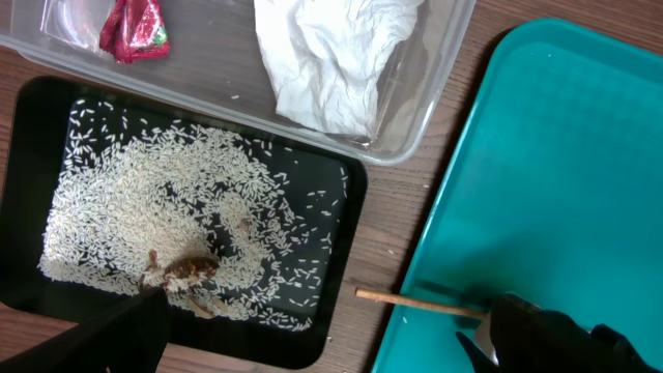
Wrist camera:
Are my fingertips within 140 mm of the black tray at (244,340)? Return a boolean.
False

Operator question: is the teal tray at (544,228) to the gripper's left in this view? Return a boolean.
False

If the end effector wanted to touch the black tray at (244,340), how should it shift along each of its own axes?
Left: 82 mm, then down: 196 mm, then forward: 149 mm.

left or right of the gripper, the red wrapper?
Left.

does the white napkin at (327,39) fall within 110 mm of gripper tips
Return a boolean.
False

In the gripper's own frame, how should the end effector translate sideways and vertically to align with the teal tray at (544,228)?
Right: 197 mm, then down: 98 mm.

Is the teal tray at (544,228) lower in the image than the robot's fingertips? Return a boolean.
False.

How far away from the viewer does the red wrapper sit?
261 mm.

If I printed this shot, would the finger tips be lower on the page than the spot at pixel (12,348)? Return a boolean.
False.

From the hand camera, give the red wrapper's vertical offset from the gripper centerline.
Up: 63 mm.

